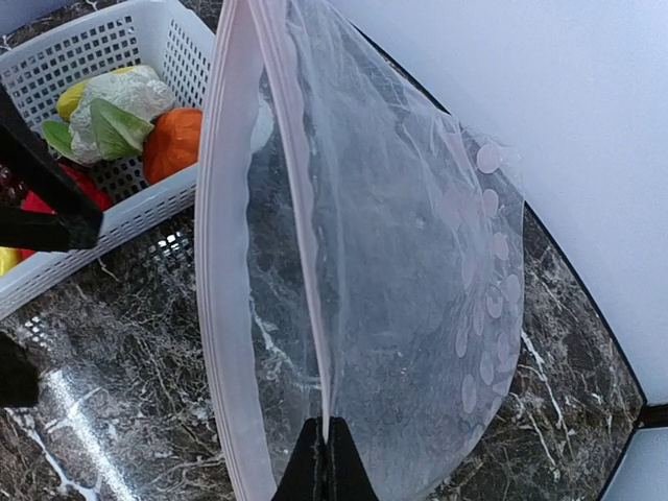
(1) Does the spot at (541, 378) appear closer to the camera than the spot at (45, 180) in this picture?
Solution: no
(2) Hey, which is nearer the camera, the spot at (623, 164) or the spot at (634, 303)?
Solution: the spot at (623, 164)
(3) Find the depth of the spot at (287, 273).
Solution: 32.5 cm
